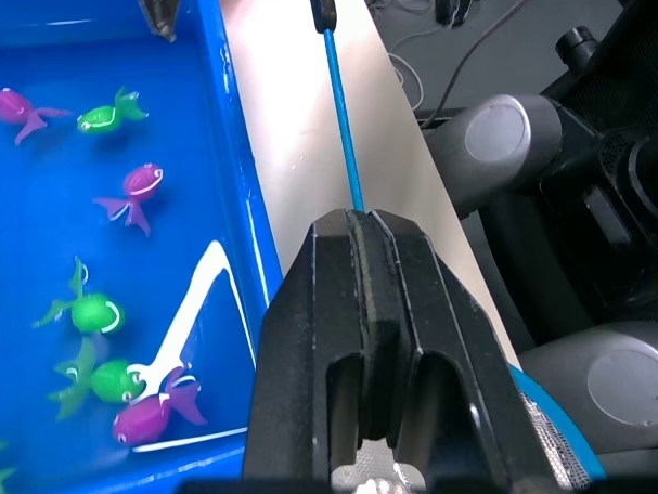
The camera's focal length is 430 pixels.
The picture puts point [202, 233] at a depth of 9.0in.
The picture puts point [95, 449] at a depth of 6.8in.
The picture puts point [295, 142] at a depth of 11.3in.
The picture puts point [115, 224] at a depth of 8.6in.
The picture puts point [99, 273] at a depth of 8.2in.
The picture puts point [210, 9] at a depth of 9.5in.
The picture puts point [48, 160] at a depth of 9.0in.
